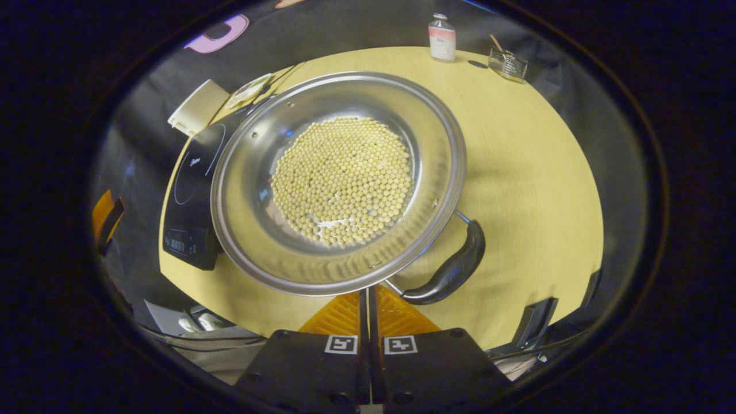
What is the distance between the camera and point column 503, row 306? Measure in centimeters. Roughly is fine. 14 centimeters
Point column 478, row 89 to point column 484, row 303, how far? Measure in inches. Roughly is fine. 16 inches
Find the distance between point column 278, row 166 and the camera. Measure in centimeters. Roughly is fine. 23 centimeters
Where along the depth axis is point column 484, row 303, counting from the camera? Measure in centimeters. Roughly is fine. 15 centimeters
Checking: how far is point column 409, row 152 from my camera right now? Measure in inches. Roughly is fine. 8 inches
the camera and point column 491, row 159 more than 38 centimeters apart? no
